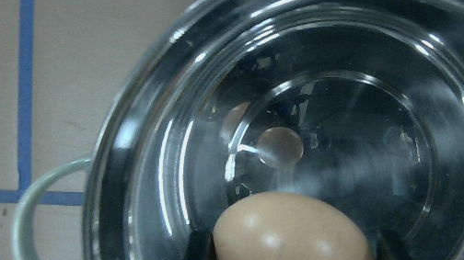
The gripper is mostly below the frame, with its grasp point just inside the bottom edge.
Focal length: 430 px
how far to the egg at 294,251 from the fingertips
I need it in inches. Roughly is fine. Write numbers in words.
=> one inch
